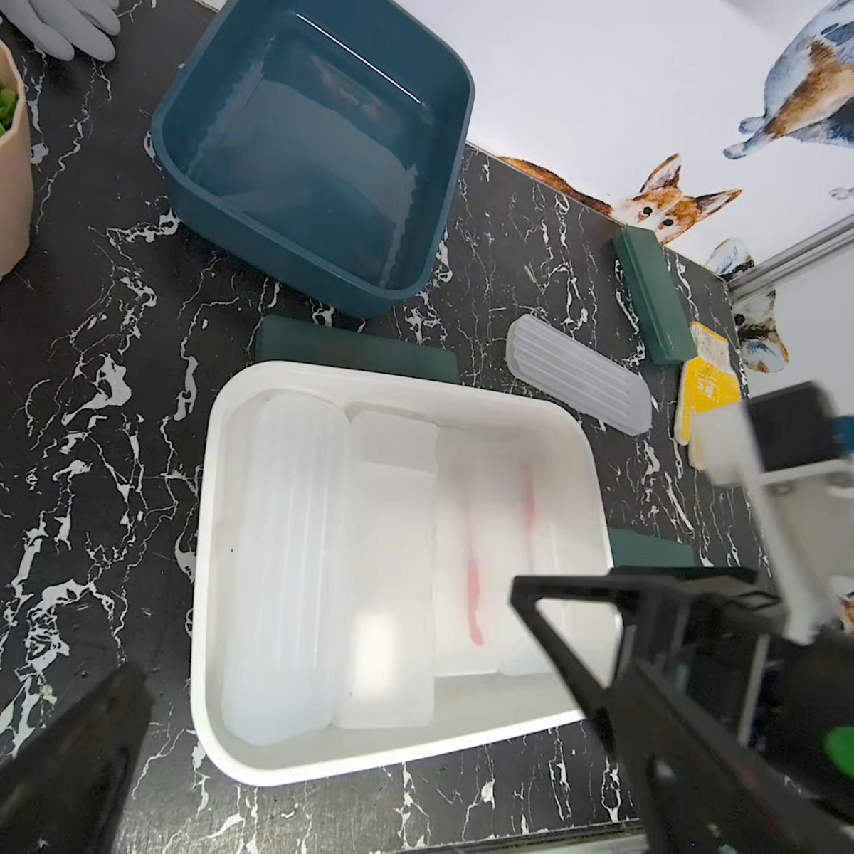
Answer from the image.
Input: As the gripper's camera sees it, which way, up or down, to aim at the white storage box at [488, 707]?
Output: down
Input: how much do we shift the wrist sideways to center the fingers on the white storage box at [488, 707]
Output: right 7.9 centimeters
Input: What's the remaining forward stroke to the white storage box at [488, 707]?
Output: 17.0 centimeters
